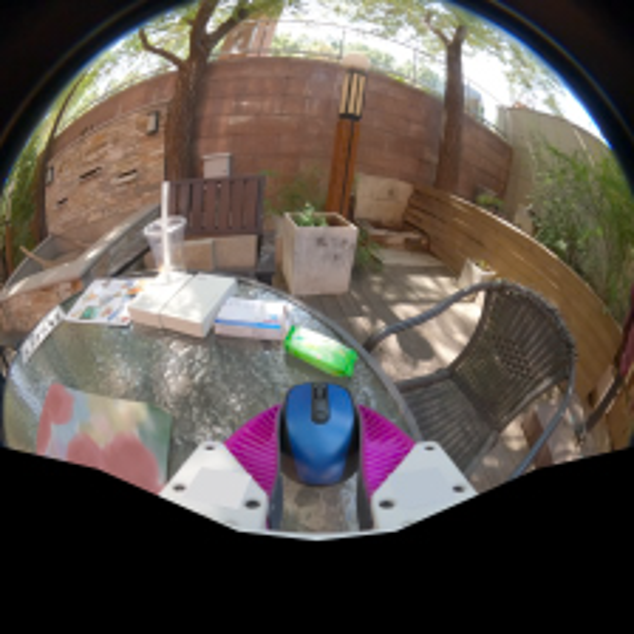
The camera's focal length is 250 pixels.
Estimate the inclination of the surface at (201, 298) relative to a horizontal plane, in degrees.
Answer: 2 degrees
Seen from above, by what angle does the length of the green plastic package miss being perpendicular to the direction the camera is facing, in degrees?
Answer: 23 degrees
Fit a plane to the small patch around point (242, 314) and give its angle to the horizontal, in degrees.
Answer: 3 degrees
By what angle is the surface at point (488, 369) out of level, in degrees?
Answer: 77 degrees
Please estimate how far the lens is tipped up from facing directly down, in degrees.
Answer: 51 degrees
